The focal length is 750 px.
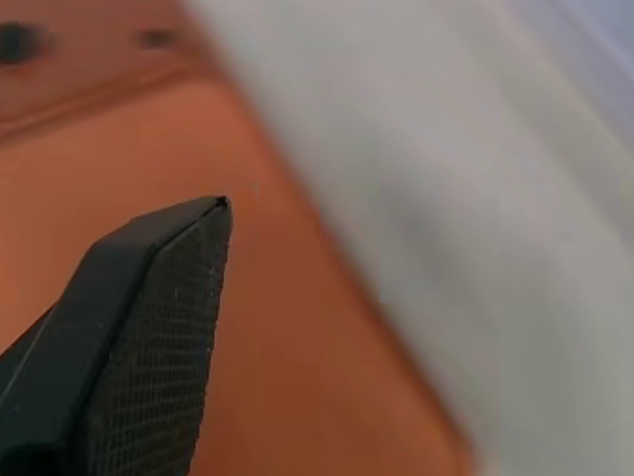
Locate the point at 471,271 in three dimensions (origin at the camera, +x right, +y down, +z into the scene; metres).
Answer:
(0.036, 0.008, 0.171)

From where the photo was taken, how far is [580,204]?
18.3cm

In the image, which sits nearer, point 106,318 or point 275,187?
point 106,318

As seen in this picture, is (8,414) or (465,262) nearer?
(8,414)

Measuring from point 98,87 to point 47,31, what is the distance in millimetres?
22

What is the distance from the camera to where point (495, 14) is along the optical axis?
0.697 ft

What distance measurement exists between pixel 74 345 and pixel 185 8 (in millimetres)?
144

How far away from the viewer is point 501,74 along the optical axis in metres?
0.202

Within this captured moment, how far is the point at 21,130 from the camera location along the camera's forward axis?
169 millimetres

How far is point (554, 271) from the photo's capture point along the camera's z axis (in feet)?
0.564

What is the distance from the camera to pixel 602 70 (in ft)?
0.672

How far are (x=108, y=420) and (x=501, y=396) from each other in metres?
0.108

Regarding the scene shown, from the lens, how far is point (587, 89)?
0.201m

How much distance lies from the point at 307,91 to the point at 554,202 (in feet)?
0.227

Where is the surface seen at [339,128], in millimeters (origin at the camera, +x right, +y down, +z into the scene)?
(6, -28, 188)

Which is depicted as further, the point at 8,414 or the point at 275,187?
the point at 275,187

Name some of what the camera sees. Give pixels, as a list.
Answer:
- phone (153,192)

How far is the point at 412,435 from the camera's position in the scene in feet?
0.468
